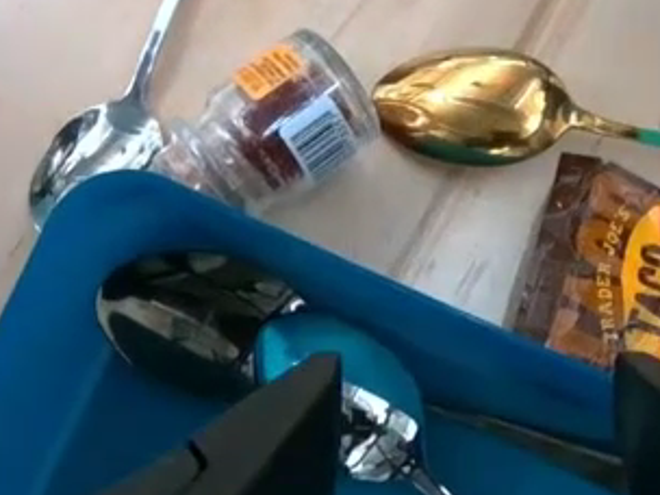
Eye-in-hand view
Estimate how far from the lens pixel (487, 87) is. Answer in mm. Around 229 millimeters.
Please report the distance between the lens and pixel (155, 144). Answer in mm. It's roughly 222 millimeters from the lens.
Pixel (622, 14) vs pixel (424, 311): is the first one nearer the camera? No.
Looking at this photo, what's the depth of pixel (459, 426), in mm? Roughly 231 millimeters.
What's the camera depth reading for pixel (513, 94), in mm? Estimated at 227 millimeters.
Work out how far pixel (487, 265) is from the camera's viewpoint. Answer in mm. I'd estimate 238 millimeters.
